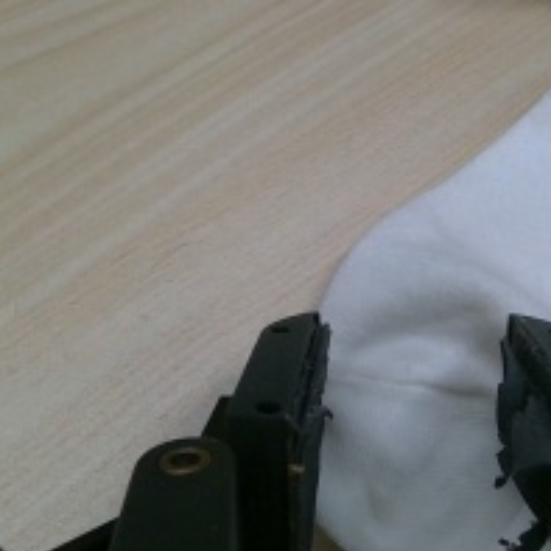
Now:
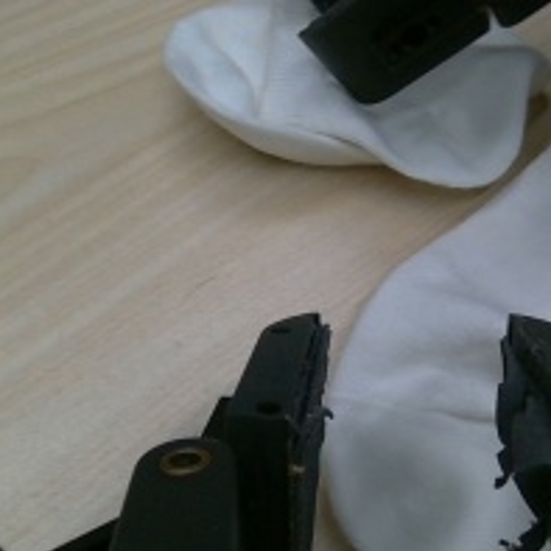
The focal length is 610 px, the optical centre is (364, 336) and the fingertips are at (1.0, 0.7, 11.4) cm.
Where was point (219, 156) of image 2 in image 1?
[192, 113]
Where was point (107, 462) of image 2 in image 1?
[65, 449]
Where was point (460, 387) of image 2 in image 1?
[443, 356]
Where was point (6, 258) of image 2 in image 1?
out of view
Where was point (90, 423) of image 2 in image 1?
[47, 406]
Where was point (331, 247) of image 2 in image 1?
[313, 208]
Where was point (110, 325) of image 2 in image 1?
[71, 298]
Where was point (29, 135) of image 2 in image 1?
out of view
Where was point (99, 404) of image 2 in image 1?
[57, 384]
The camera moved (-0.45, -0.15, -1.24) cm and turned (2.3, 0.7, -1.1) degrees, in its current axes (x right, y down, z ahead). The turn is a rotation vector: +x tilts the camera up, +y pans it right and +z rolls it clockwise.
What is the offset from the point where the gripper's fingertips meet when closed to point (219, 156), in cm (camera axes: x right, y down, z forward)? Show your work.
Match in image 1: (192, 113)
Lens distortion: small
With the camera's turn undone = (192, 113) rotated by (-2.3, -0.7, 1.1) degrees = (190, 136)
Disparity in x = 190 − 219 = -29 px
Pixels from centre = 190 − 364 = -174 px
Depth = (focal length × move right − pixels from centre × move ahead) / disparity = (610 × (-0.45) − (-174) × (-1.24)) / (-29) = (-274.5 − 215.76) / (-29) = -490.26 / (-29) = 16.9 cm
Right of the camera = (x − centre x) × depth / focal length = (219 − 364) × 16.9 / 610 = -4.0 cm
Down from the camera = (y − centre y) × depth / focal length = (156 − 336) × 16.9 / 610 = -5.0 cm
From the fingertips = (right, down, depth) − fingertips = (-4.0, -5.0, 16.9) − (1.0, 0.7, 11.4) = (-5.0, -5.7, 5.5) cm
Between the fingers? no
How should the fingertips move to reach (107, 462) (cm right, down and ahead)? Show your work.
Match in image 1: (65, 449)
Lens distortion: small
With the camera's turn undone = (65, 449) rotated by (-2.3, -0.7, 1.1) degrees = (51, 469)
Disparity in x = 51 − 107 = -56 px
Pixels from centre = 51 − 364 = -313 px
Depth = (focal length × move right − pixels from centre × move ahead) / disparity = (610 × (-0.45) − (-313) × (-1.24)) / (-56) = (-274.5 − 388.12) / (-56) = -662.62 / (-56) = 11.8 cm
Right of the camera = (x − centre x) × depth / focal length = (107 − 364) × 11.8 / 610 = -5.0 cm
Down from the camera = (y − centre y) × depth / focal length = (462 − 336) × 11.8 / 610 = 2.4 cm
From the fingertips = (right, down, depth) − fingertips = (-5.0, 2.4, 11.8) − (1.0, 0.7, 11.4) = (-6.0, 1.7, 0.4) cm
Between the fingers? no
